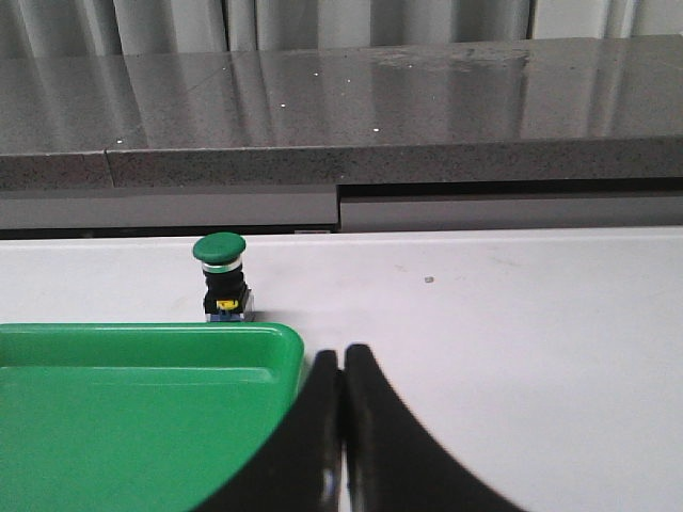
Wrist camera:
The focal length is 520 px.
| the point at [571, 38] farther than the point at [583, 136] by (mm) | 506 |
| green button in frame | Y |
